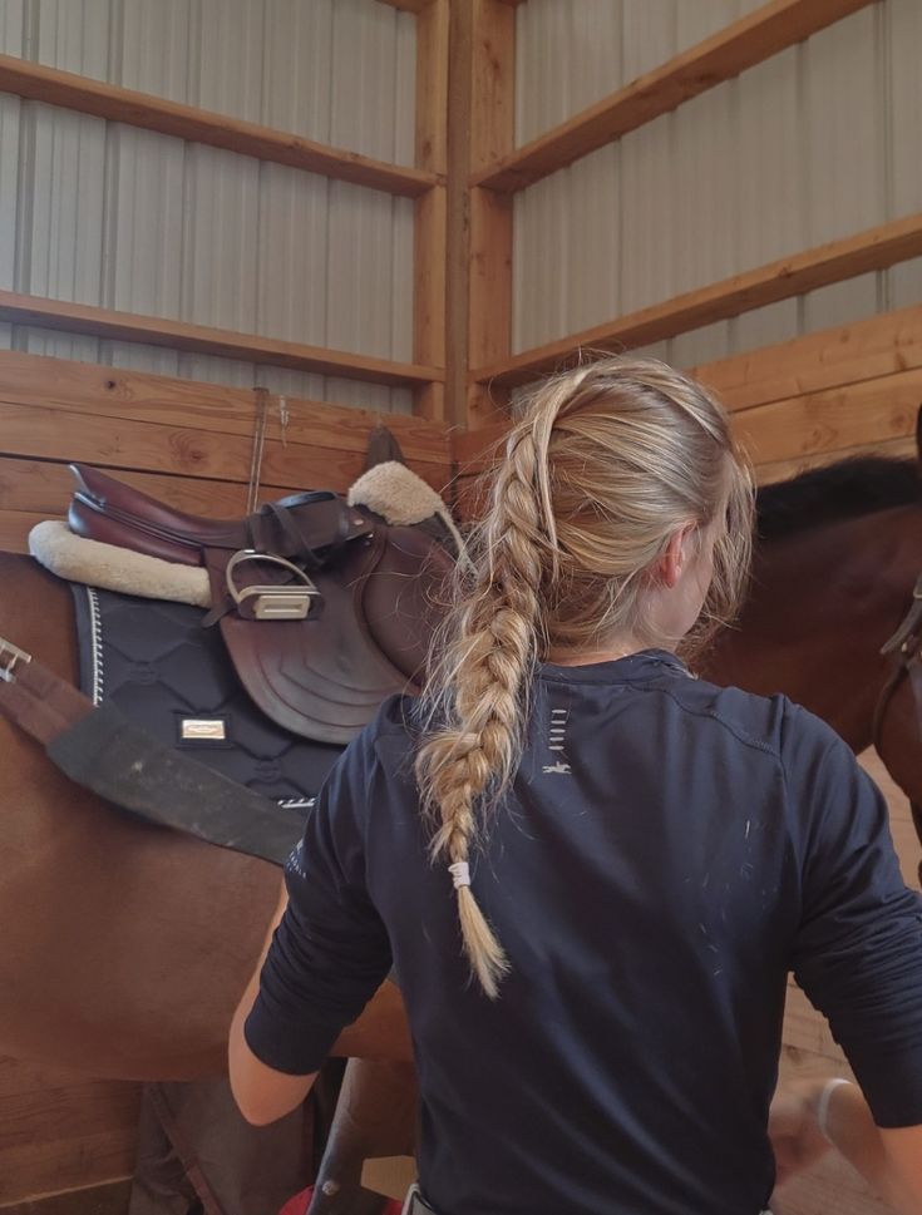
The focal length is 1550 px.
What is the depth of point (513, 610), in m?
1.16
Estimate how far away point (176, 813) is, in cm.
169.4
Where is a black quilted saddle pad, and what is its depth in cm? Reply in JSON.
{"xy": [190, 694], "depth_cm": 182.0}
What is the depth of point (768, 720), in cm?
110.9
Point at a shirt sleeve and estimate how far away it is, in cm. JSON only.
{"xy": [324, 929], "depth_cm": 119.3}
